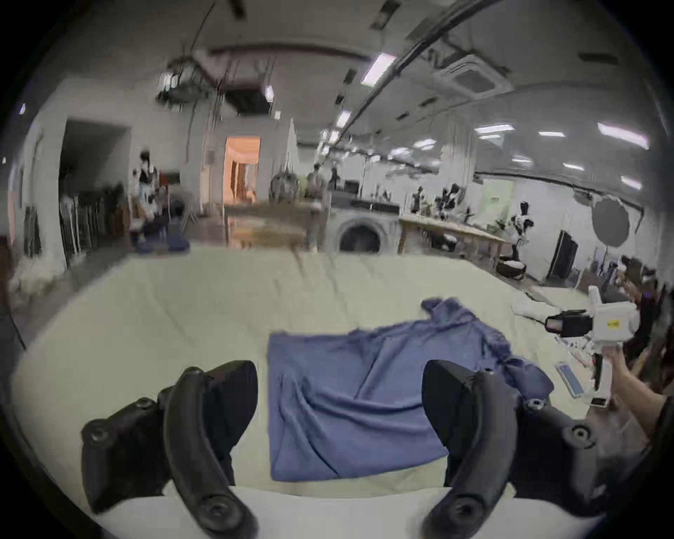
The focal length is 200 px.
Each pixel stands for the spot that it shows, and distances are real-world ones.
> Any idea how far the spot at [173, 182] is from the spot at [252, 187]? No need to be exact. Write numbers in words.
two hundred fifty-one centimetres
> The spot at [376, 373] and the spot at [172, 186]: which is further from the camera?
the spot at [172, 186]
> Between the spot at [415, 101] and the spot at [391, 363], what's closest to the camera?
the spot at [391, 363]
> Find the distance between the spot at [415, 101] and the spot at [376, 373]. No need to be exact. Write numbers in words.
nine hundred forty-eight centimetres
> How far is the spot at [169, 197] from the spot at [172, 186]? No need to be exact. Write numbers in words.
thirty-three centimetres
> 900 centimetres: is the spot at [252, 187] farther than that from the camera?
nope
